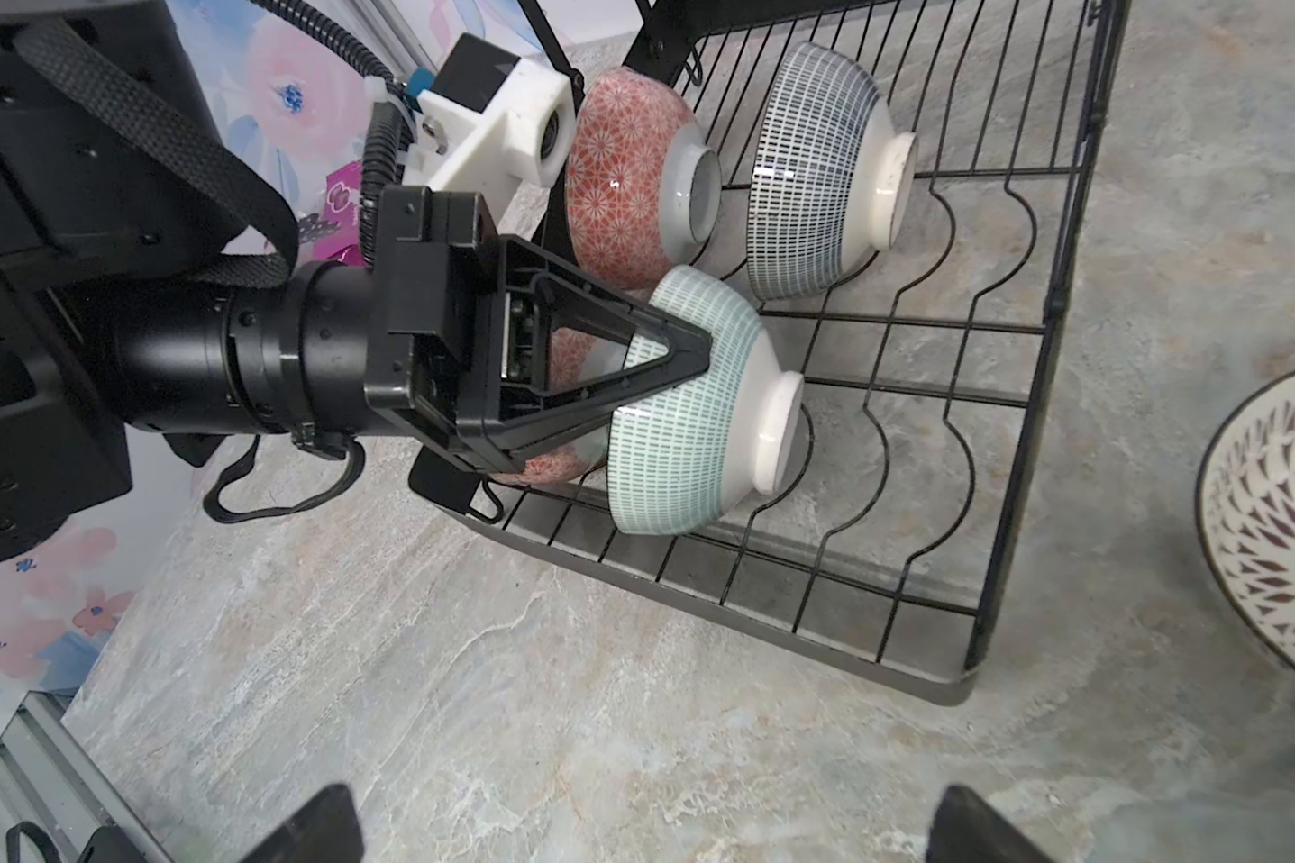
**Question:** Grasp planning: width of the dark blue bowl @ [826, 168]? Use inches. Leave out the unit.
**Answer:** 3.0

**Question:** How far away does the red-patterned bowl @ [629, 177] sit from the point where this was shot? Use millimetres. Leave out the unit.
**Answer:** 321

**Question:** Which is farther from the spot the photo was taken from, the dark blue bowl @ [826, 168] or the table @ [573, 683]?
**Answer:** table

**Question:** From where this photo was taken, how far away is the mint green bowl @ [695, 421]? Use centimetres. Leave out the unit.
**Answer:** 22.8

